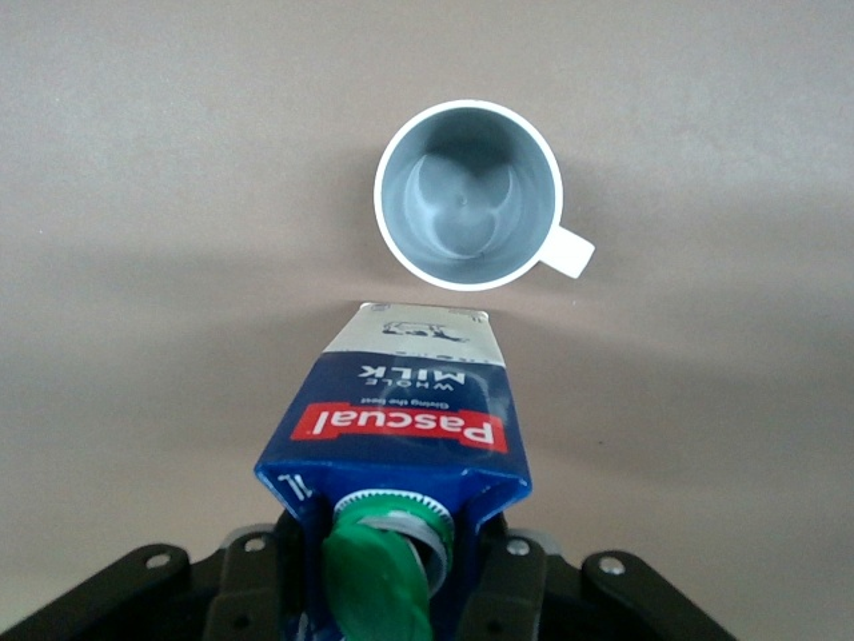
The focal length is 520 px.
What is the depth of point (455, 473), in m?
0.13
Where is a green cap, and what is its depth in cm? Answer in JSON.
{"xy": [375, 580], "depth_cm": 12.0}
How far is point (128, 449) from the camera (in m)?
0.37
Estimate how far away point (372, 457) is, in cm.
13.0
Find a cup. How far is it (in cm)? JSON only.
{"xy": [467, 186], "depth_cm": 31.4}
